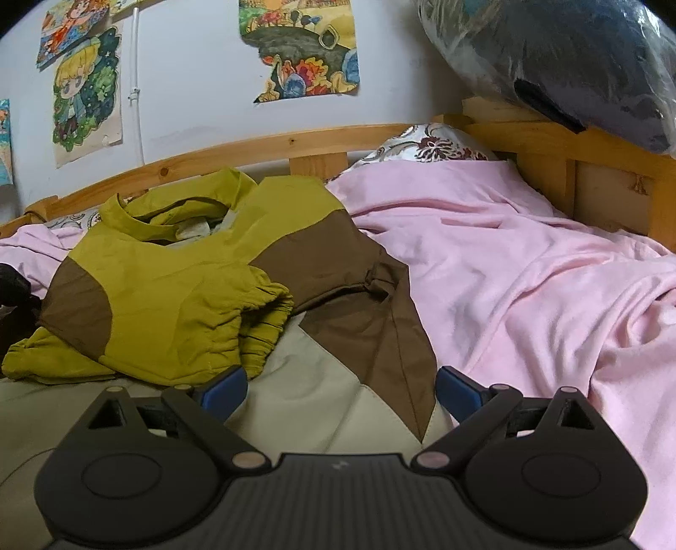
Query: What depth would a depth sensor at the camera report for the point at (359, 262)?
Result: Approx. 322 mm
Query: Between the point at (452, 408) and the point at (603, 207), which is at greater depth?
Result: The point at (603, 207)
Query: closer one? the point at (145, 237) / the point at (527, 509)
Result: The point at (527, 509)
Query: What's the depth to the point at (179, 125)?
Result: Approx. 578 mm
Query: What's the range from the camera to the point at (409, 213)?
Result: Approx. 368 mm
